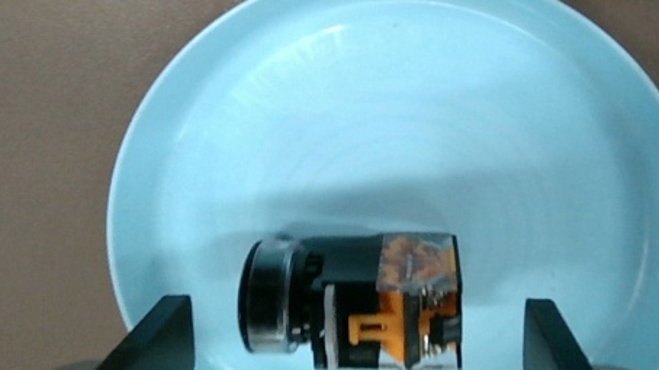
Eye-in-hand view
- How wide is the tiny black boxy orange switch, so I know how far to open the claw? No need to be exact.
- It's about 4 cm across.
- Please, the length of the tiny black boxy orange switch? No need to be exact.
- 7 cm.
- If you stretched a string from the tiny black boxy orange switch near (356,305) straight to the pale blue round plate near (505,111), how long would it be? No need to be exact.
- About 7 cm.
